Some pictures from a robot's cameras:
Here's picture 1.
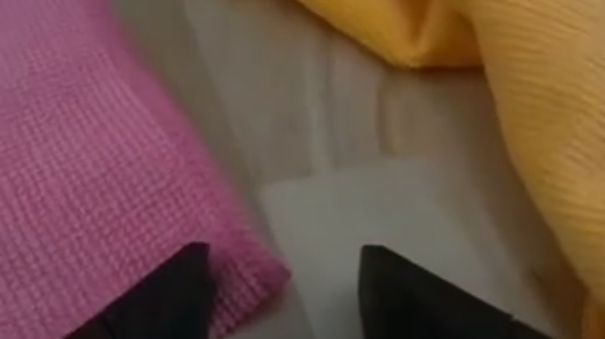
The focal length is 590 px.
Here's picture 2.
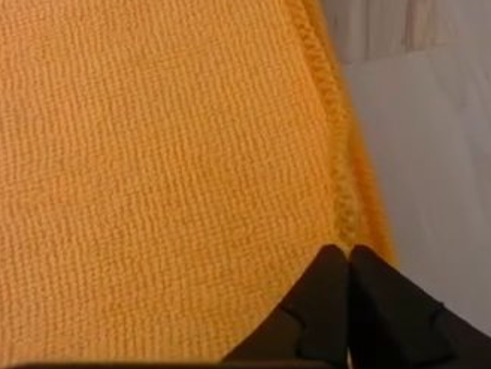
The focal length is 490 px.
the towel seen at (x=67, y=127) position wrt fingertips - left 7.5 cm / up 2.7 cm / forward 3.0 cm
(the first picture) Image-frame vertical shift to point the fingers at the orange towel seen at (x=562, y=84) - up
